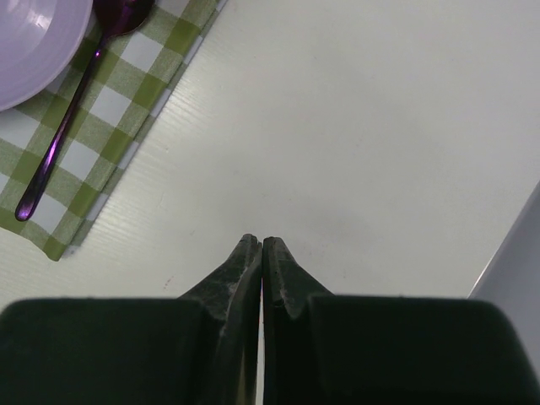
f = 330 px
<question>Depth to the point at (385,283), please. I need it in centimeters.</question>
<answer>~33.9 cm</answer>
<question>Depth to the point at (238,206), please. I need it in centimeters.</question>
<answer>~29.1 cm</answer>
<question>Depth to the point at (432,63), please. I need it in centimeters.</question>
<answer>~30.6 cm</answer>
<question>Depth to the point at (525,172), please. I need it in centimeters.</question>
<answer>~35.2 cm</answer>
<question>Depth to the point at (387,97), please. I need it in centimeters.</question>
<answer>~30.2 cm</answer>
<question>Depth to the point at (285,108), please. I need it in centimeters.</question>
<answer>~28.4 cm</answer>
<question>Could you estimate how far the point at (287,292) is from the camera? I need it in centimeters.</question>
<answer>~8.0 cm</answer>
